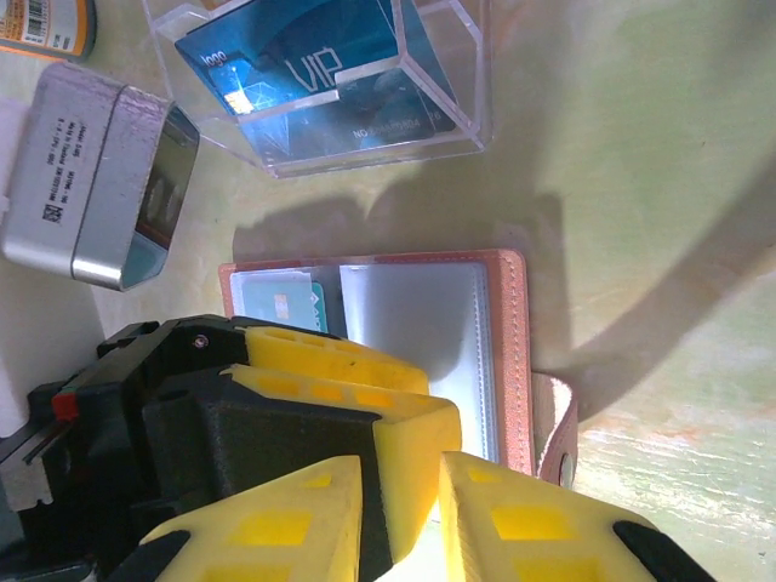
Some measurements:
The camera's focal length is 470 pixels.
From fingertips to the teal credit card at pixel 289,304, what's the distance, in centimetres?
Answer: 12.3 centimetres
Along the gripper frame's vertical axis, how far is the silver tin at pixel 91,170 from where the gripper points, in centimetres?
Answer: up: 5.4 centimetres
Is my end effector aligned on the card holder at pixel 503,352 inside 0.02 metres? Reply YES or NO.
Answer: NO
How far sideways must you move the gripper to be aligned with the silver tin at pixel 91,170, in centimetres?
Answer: left: 6.6 centimetres
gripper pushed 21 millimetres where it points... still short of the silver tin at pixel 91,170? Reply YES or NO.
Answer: YES
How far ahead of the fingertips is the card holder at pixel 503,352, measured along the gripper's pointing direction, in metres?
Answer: 0.060 metres
